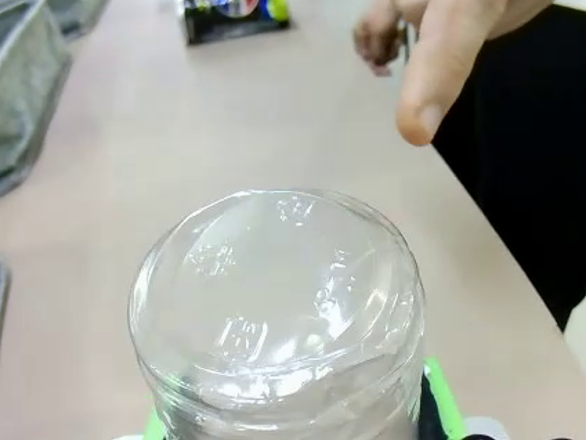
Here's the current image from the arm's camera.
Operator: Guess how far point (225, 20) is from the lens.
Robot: 0.486 m
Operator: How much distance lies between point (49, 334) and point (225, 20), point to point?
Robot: 0.367 m
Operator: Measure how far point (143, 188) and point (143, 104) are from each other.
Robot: 0.125 m
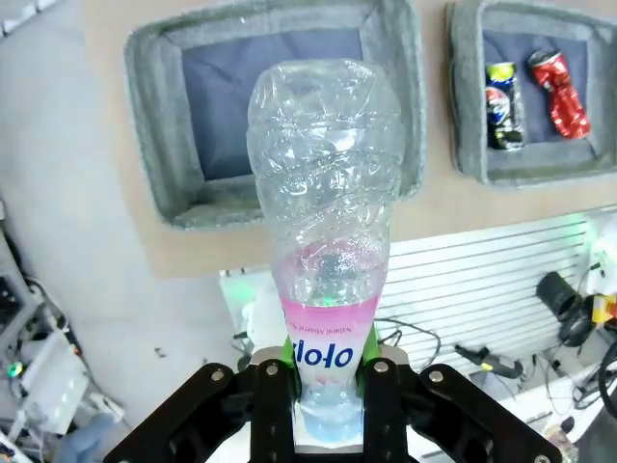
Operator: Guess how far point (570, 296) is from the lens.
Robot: 0.640 m
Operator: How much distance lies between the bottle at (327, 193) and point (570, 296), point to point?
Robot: 0.813 m
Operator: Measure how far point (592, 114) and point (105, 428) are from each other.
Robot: 2.736 m
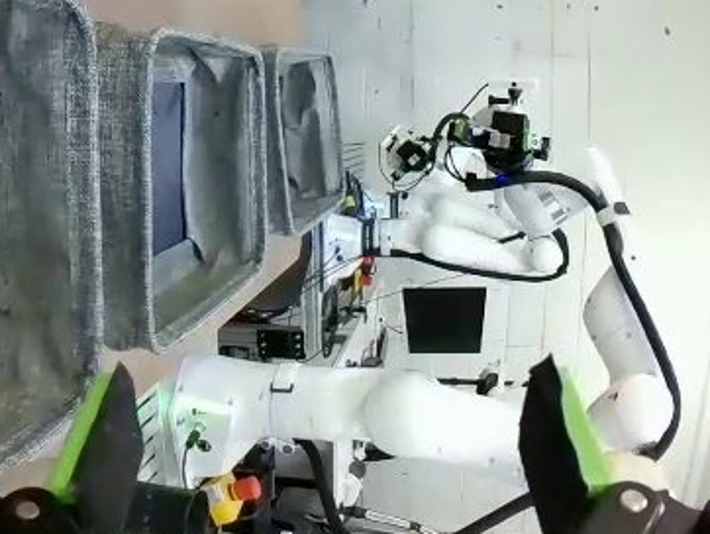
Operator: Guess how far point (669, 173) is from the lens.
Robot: 3.457 m
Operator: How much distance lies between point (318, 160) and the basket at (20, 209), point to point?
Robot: 0.691 m
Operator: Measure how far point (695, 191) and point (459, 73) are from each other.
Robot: 1.397 m
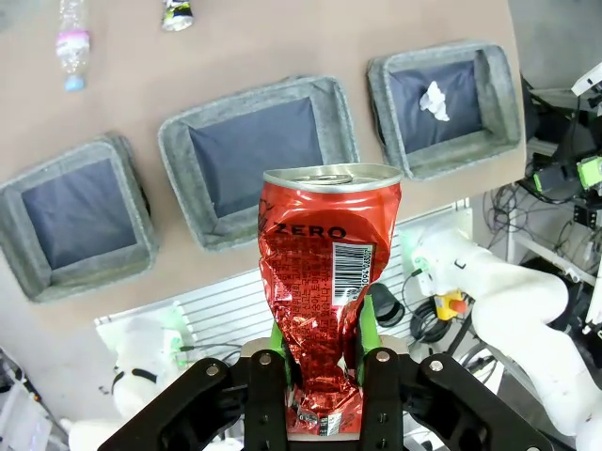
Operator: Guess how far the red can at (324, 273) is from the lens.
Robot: 0.115 m
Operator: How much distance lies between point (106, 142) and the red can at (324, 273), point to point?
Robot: 0.439 m
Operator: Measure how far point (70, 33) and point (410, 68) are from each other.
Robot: 0.582 m
